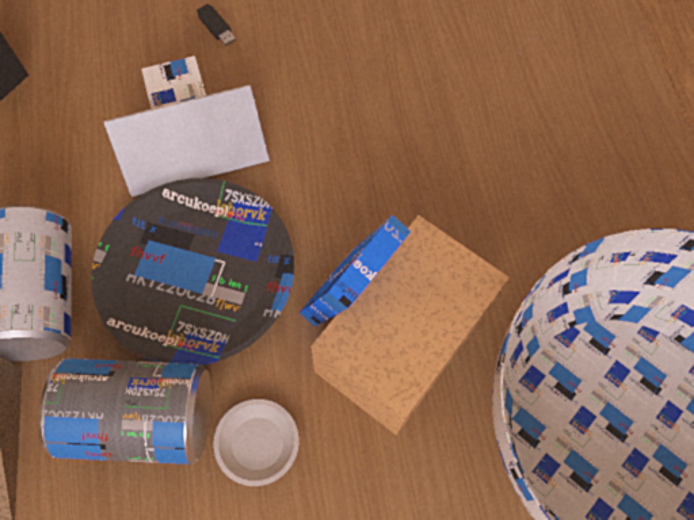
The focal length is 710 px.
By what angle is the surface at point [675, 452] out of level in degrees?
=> 0 deg
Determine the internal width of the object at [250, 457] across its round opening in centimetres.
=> 5.9 cm
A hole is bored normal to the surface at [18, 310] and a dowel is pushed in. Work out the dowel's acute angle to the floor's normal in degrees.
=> 20 deg
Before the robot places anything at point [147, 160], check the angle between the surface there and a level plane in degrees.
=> 51 deg
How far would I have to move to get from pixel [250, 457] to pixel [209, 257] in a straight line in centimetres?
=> 17.5 cm
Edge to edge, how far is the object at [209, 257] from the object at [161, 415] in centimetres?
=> 1.0 cm
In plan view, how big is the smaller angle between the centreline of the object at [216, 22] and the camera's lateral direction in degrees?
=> 53 deg
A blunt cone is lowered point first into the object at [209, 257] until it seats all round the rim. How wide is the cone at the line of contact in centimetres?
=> 16.2 cm
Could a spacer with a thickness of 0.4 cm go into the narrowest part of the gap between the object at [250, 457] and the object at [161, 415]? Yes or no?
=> yes
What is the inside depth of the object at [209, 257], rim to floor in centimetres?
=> 1.1 cm
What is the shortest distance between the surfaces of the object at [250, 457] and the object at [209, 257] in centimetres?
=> 3.8 cm
